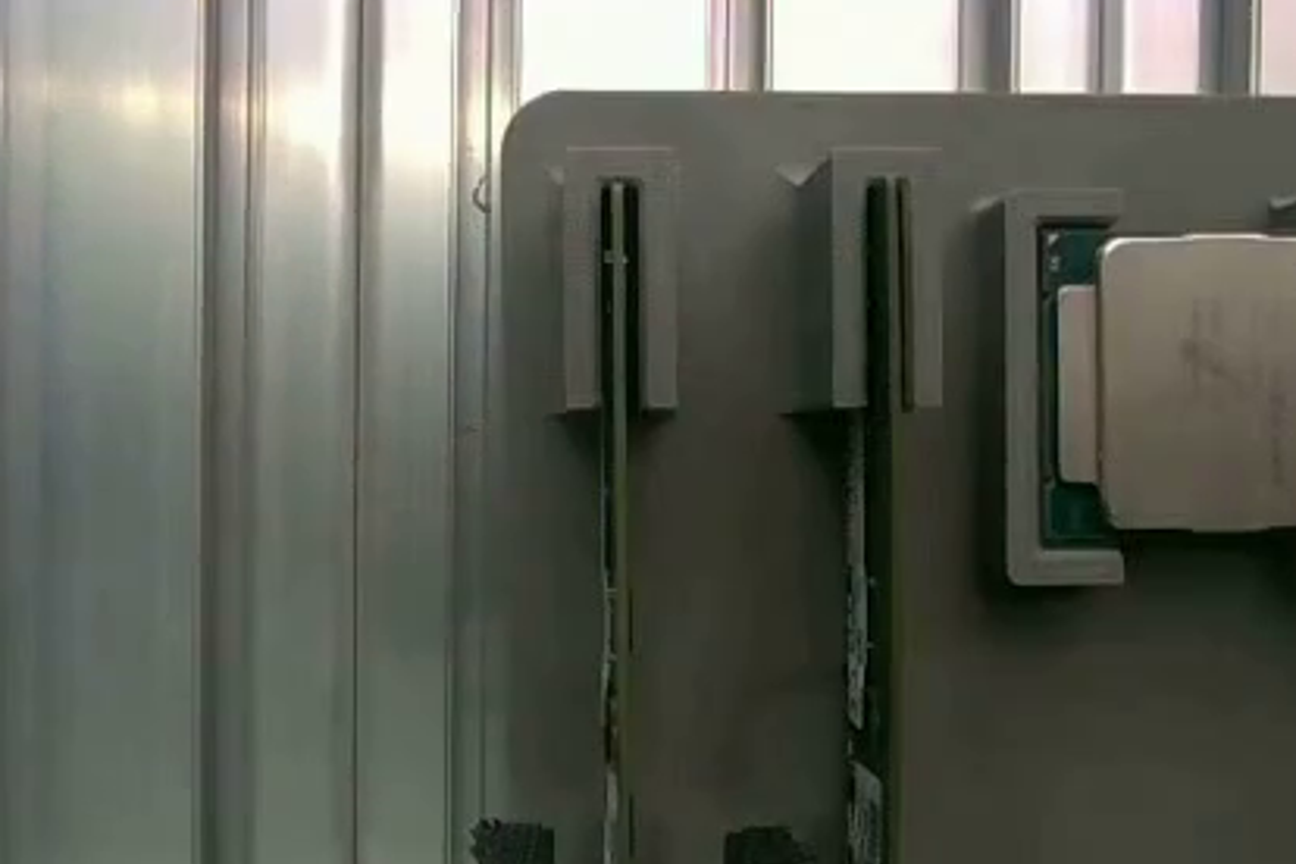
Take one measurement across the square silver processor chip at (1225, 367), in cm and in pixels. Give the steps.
Actual size: about 4.3 cm
Edge pixels: (1225, 236), (1225, 530)
Size in the image = 530 - 236 = 294 px
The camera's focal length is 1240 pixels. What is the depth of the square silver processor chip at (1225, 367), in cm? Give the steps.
Depth = focal length * actual size / size in the image = 1240 * 4.3 / 294 = 18.1 cm
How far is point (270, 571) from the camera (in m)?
0.196
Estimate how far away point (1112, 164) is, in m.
0.191
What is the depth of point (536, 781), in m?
0.192
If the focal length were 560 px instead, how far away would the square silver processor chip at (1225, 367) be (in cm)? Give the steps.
Depth = focal length * actual size / size in the image = 560 * 4.3 / 294 = 8.2 cm
